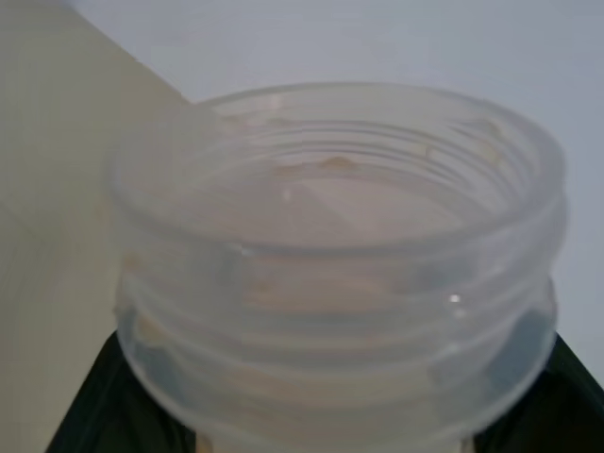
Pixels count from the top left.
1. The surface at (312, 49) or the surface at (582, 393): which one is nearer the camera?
surface at (582, 393)
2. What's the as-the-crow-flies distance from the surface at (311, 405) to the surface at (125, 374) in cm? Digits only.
3.5
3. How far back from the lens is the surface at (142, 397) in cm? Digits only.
6.1
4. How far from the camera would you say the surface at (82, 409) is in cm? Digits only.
5.7
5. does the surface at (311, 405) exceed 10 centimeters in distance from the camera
nope
